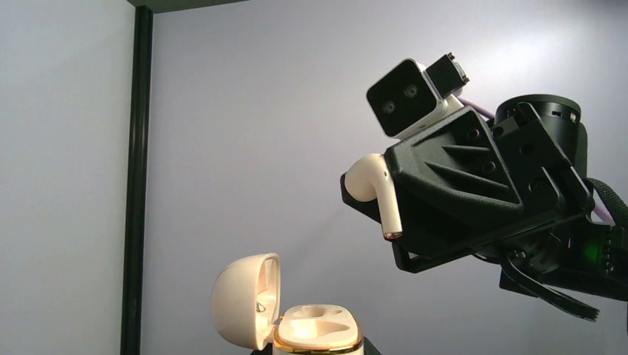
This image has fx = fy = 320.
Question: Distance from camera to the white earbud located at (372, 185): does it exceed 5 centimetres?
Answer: Yes.

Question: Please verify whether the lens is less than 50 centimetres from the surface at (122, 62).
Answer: No.

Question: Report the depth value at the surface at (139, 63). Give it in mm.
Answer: From the lens, the surface at (139, 63) is about 772 millimetres away.

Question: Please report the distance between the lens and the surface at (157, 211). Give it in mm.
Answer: The surface at (157, 211) appears at a camera distance of 742 millimetres.

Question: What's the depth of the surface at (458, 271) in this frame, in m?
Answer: The z-distance from the camera to the surface at (458, 271) is 0.592 metres.

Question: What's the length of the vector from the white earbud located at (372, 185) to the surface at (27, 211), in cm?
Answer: As the crow flies, the white earbud located at (372, 185) to the surface at (27, 211) is 65.0 centimetres.

